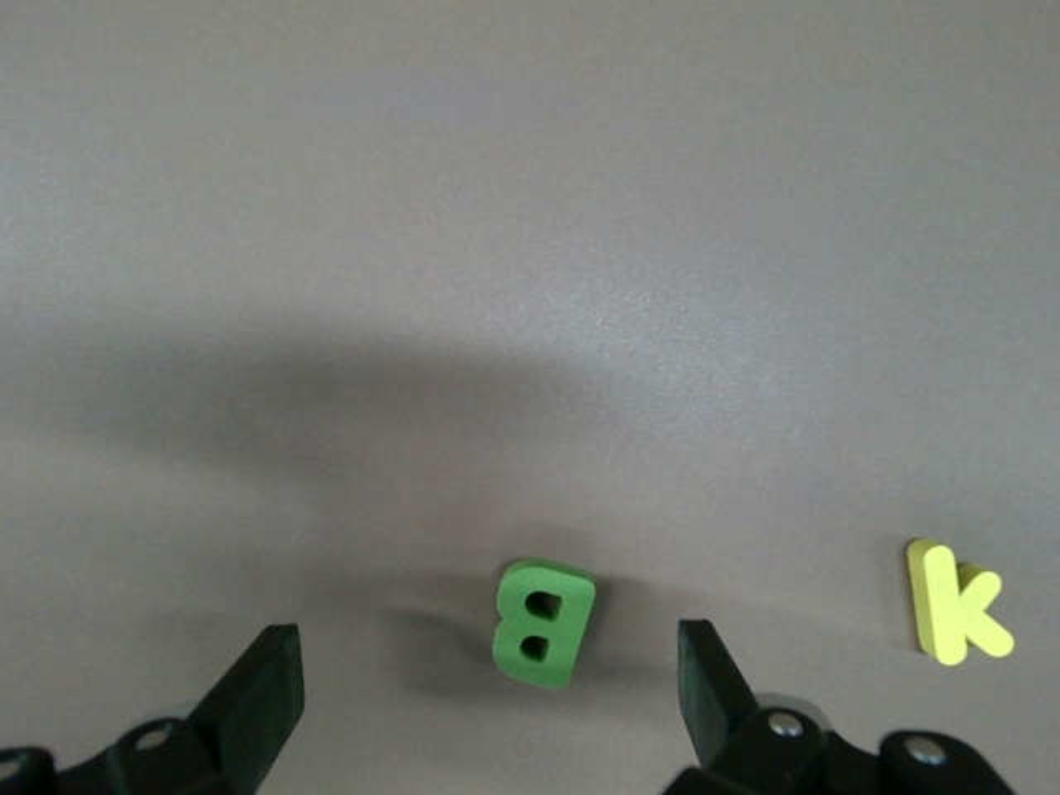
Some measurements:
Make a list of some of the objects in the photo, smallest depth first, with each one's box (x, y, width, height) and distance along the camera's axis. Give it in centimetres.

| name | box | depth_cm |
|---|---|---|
| yellow letter K | [908, 540, 107, 126] | 17.1 |
| green letter B | [492, 560, 104, 129] | 17.3 |

